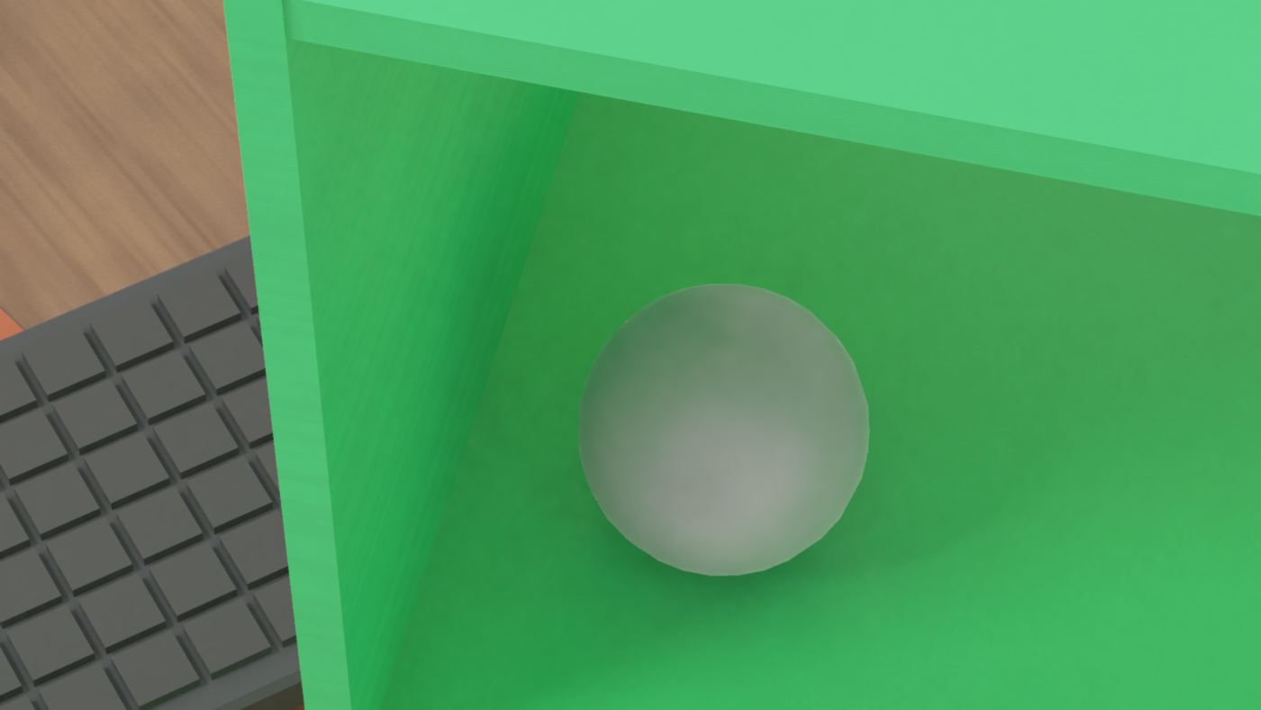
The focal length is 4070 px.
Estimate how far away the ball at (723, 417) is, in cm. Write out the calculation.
Physical size ≈ 4.2 cm
Edges: (723, 284), (723, 575)
Apparent size = 575 - 284 = 291 px
Depth = focal length × physical size / apparent size = 4070 × 4.2 / 291 = 58.7 cm
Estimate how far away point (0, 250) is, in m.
1.079
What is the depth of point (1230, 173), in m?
0.439
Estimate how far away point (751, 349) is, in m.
0.580
